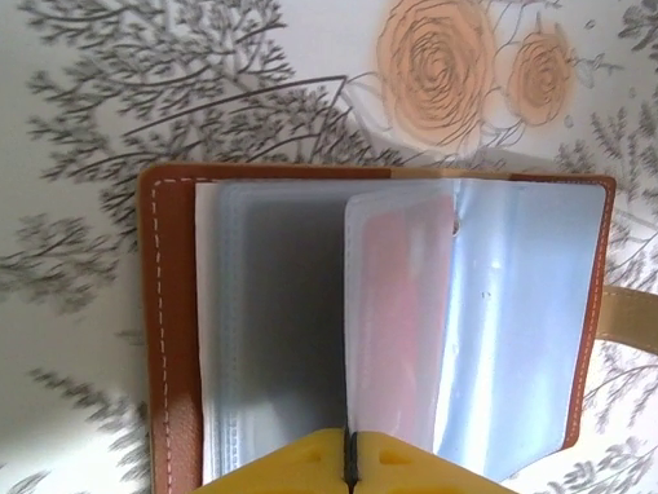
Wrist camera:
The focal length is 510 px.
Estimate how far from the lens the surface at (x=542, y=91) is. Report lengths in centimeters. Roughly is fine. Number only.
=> 15
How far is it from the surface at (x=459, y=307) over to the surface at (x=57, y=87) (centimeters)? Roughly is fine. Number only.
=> 11
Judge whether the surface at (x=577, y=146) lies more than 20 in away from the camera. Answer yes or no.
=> No.
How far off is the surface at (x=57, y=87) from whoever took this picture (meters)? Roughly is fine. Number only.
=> 0.09
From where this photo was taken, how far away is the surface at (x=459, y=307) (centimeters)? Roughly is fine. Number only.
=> 14
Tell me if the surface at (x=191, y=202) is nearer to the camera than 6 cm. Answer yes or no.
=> No.
